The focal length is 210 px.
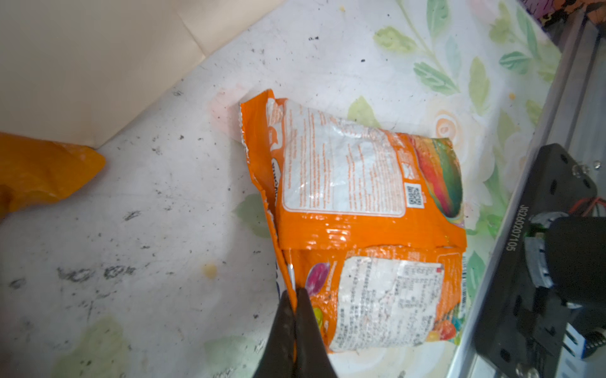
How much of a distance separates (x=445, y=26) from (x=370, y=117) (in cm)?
12.9

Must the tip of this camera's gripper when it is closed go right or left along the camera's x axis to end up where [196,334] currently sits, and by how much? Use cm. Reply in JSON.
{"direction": "left", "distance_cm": 5.1}

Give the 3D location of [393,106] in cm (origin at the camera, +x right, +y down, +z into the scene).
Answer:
(7.8, -5.6, 16.9)

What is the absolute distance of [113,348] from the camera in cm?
10.3

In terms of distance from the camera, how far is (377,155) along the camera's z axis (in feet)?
0.40

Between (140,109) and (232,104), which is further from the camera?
(232,104)

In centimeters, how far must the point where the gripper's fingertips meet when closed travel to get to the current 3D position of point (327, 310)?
1.8

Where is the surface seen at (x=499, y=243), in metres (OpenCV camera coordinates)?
(0.173, 0.049, 0.179)

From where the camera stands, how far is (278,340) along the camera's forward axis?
66mm

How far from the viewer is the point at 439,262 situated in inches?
4.65

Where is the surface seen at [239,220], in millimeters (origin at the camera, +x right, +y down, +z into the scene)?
(-33, 21, 126)

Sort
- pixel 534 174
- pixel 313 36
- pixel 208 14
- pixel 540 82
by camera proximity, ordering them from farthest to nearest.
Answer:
pixel 540 82 → pixel 534 174 → pixel 313 36 → pixel 208 14

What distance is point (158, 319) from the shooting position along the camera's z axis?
109 mm

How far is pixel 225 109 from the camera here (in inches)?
5.25

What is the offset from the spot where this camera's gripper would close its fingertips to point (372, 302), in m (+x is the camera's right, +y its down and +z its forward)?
(0.040, 0.005, 0.012)

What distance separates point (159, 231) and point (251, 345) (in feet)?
0.25

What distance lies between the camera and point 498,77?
0.21 m

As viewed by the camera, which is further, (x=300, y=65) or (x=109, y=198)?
(x=300, y=65)

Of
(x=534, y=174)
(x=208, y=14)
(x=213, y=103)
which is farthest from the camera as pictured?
(x=534, y=174)

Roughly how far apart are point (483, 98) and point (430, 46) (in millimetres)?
69

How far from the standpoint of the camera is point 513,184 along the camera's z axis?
193mm

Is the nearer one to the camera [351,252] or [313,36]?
[351,252]

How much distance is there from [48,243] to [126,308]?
0.05 metres

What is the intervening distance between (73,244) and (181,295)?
0.06m

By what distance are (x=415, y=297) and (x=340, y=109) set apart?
0.12 m

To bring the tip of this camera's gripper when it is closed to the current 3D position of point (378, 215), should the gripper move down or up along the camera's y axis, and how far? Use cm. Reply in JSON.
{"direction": "up", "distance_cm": 3.4}

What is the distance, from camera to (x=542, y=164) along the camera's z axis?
19.9 centimetres
